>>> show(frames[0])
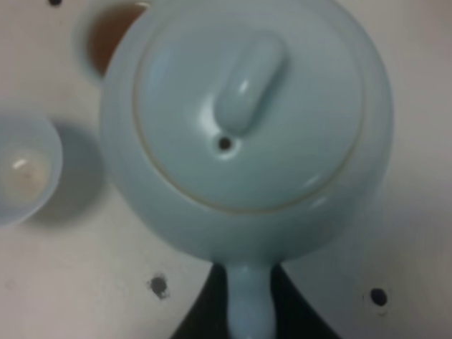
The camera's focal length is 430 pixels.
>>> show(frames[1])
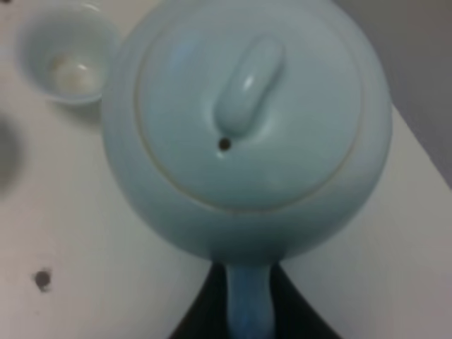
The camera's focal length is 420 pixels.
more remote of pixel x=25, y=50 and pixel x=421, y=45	Pixel x=421, y=45.
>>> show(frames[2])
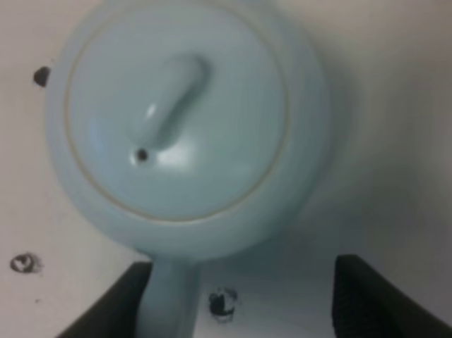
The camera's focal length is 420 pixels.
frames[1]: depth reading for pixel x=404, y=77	36.9 cm.
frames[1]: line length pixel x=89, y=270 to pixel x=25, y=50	11.8 cm.
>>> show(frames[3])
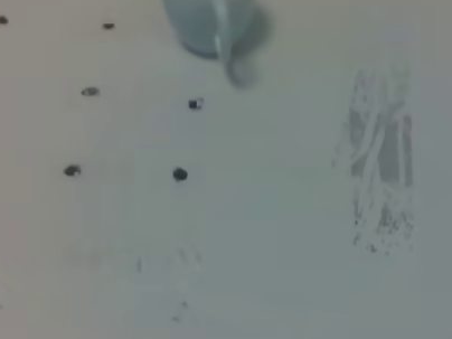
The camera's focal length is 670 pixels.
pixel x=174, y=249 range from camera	42.1 cm.
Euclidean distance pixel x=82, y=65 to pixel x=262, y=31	14.4 cm.
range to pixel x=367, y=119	48.5 cm.
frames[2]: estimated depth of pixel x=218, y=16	8.7 cm.
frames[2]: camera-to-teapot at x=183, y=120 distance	8.2 cm.
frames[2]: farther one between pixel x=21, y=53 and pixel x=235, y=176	Pixel x=21, y=53.
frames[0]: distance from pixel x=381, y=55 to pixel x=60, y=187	18.9 cm.
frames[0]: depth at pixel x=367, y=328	20.8 cm.
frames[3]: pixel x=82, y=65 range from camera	53.4 cm.
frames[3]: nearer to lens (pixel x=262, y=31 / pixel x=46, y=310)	Pixel x=46, y=310.
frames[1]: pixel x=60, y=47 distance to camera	22.8 cm.
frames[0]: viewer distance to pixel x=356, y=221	22.2 cm.
